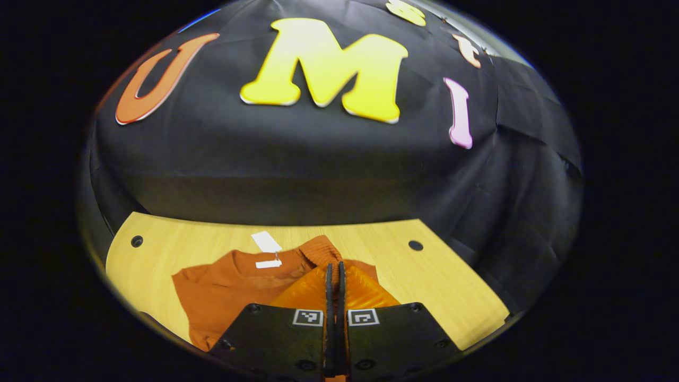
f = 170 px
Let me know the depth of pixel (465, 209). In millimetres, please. About 680 millimetres
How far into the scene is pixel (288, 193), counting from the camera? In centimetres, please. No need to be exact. About 39 centimetres
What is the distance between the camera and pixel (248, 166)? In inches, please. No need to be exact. About 13 inches
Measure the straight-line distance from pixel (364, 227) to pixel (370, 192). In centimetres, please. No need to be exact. About 14 centimetres
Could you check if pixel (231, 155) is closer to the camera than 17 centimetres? Nope
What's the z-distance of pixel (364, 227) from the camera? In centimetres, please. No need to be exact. About 51 centimetres
